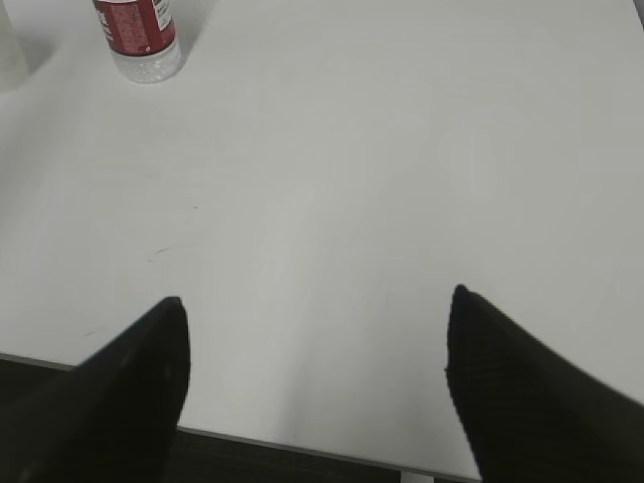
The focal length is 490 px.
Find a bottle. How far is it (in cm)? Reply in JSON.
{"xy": [138, 35], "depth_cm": 45.5}
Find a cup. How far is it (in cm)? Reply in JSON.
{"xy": [7, 56], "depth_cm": 46.3}
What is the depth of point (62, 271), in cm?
37.2
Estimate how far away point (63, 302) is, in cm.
35.8
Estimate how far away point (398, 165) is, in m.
0.444
